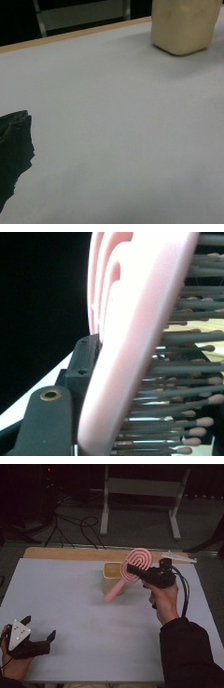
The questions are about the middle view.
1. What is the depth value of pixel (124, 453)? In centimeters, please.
The camera is 8.0 centimeters from pixel (124, 453).
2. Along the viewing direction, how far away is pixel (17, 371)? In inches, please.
About 46.9 inches from the camera.
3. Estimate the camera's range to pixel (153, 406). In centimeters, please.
Depth: 6.9 centimeters.
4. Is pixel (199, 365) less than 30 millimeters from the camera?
Nope.
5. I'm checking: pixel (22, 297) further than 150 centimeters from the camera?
Nope.
